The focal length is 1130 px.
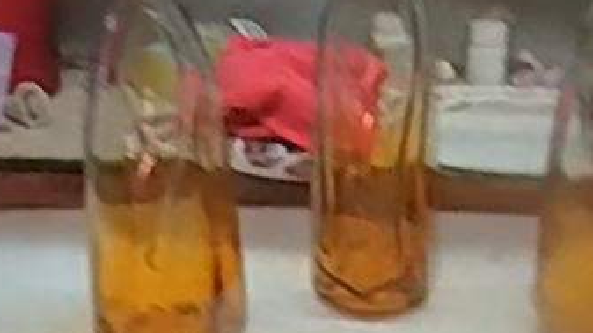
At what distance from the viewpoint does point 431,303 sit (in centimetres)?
63.8

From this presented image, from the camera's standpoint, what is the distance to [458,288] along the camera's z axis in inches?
25.68

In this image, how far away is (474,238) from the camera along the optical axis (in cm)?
70.2

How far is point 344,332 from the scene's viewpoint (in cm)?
61.7

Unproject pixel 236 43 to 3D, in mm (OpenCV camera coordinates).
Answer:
(-46, -95, 868)

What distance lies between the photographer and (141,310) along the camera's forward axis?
1.867ft

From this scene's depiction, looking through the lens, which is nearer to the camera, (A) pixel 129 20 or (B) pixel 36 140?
(A) pixel 129 20

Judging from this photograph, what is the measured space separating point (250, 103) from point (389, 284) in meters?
0.225

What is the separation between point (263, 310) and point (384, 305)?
0.067m

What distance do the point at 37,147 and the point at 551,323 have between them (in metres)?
0.411

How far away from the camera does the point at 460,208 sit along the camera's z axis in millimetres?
741

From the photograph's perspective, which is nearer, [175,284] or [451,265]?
[175,284]

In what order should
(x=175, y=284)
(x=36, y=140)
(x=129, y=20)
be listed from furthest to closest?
(x=36, y=140) → (x=175, y=284) → (x=129, y=20)

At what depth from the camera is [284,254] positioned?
2.222 feet

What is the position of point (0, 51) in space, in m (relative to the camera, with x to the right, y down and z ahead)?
(-0.244, -0.094, 0.920)

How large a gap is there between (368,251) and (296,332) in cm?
5.9

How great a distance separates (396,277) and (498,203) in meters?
0.152

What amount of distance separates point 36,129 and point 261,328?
31.6 cm

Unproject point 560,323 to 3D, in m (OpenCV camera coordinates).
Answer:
(0.132, 0.079, 0.579)

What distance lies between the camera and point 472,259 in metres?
0.681

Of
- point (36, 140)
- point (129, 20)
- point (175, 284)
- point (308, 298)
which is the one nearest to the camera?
point (129, 20)

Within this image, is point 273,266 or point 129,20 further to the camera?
point 273,266

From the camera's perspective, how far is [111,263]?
57.4 centimetres
